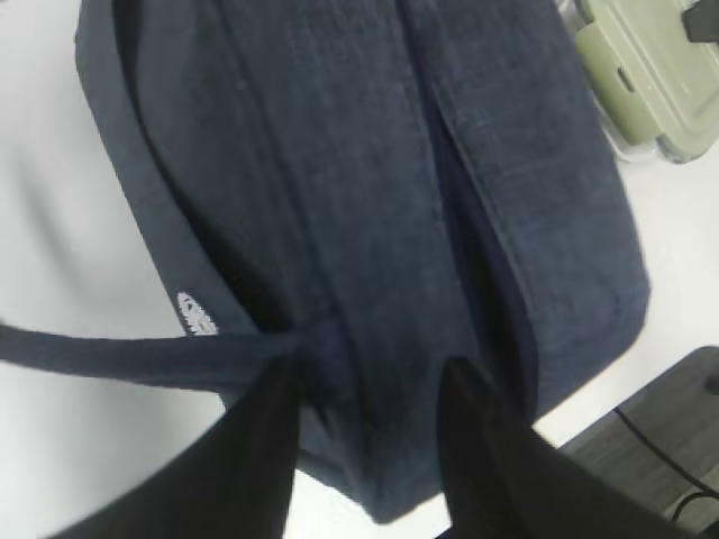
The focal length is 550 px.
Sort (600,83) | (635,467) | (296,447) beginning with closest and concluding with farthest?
(296,447), (600,83), (635,467)

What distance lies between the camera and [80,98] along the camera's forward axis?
0.281 m

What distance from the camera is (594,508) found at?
6.7 centimetres

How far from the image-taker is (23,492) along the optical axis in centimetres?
25.9

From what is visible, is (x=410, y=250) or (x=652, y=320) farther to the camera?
(x=652, y=320)

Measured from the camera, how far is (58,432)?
26.7 centimetres

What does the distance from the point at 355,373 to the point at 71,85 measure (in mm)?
245

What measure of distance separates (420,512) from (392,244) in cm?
26.9

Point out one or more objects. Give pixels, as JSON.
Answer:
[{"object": "handle strap", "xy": [112, 348]}, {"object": "bag", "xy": [370, 167]}, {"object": "dark floor", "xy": [664, 437]}]

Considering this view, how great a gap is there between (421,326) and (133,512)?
0.067m

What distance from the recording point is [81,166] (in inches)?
11.00

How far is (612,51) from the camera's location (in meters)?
0.353

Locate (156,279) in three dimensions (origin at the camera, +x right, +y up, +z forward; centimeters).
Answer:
(-10.5, -1.4, 28.8)

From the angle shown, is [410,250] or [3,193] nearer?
[410,250]

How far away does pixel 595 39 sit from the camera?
1.155 feet

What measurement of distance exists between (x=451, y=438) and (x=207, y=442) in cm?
4.6

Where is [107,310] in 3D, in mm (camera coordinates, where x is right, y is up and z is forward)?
(-126, -29, 279)

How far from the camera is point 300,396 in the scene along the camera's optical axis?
0.403 ft
